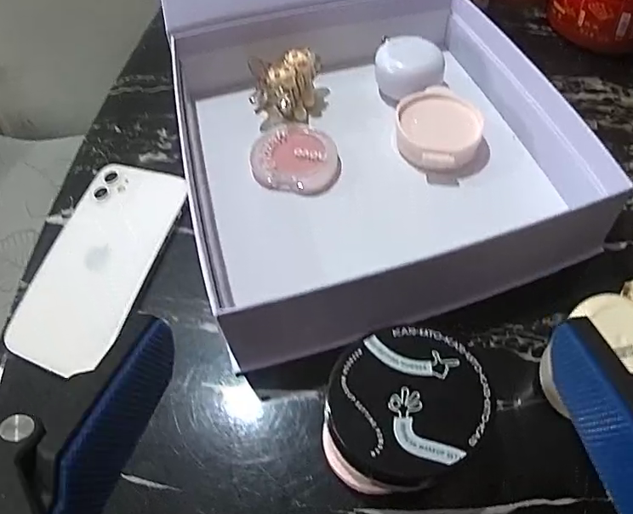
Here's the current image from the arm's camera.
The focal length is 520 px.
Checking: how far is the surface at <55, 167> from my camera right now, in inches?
29 inches
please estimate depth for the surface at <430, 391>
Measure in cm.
20 centimeters
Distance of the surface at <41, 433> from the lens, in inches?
3 inches
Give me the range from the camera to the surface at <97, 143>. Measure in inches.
14 inches
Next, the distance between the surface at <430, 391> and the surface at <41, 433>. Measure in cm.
15 centimeters
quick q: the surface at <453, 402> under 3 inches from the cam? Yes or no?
No
